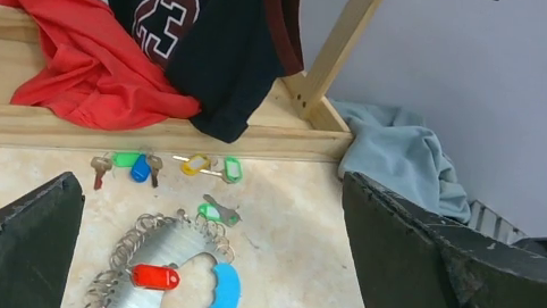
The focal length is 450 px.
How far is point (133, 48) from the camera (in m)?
0.588
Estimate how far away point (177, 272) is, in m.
0.458
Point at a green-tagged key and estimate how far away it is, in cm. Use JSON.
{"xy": [121, 159], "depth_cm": 54.8}
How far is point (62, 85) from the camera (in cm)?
54.2
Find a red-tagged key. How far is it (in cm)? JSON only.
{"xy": [162, 279], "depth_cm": 43.0}
